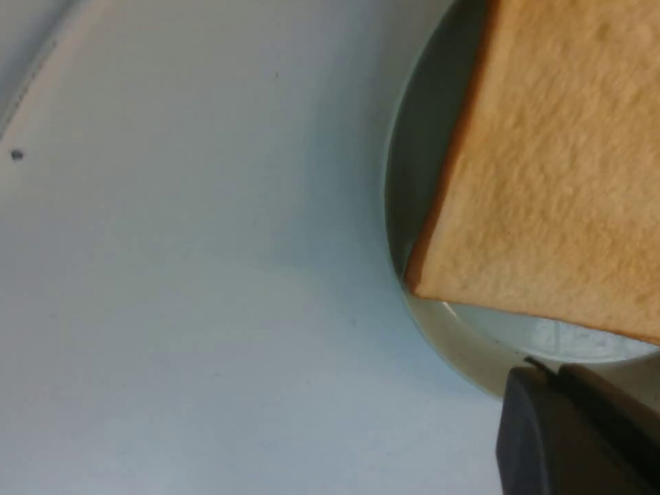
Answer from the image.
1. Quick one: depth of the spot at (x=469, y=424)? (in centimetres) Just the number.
26.4
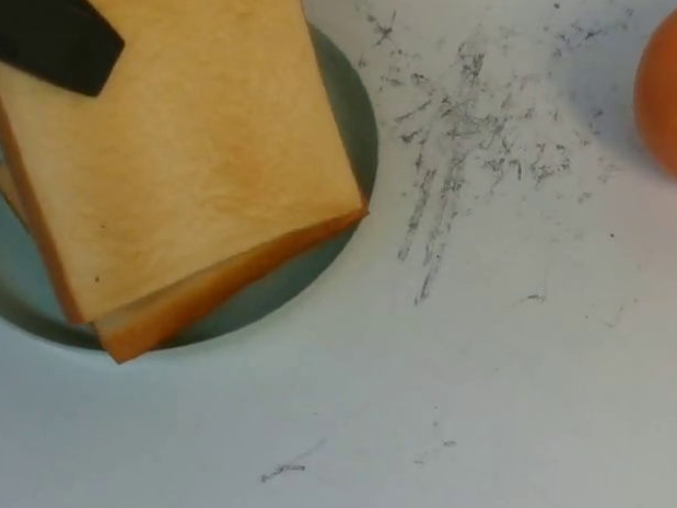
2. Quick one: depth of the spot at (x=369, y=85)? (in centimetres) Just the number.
47.3
